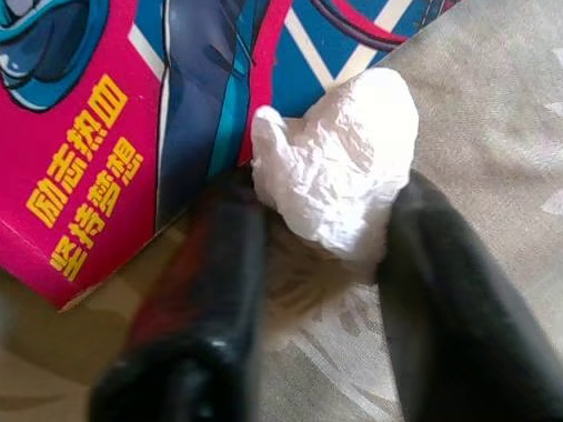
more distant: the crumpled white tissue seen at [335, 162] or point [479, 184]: point [479, 184]
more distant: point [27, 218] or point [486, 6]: point [486, 6]
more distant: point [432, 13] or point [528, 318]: point [432, 13]
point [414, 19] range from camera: 3.6 inches
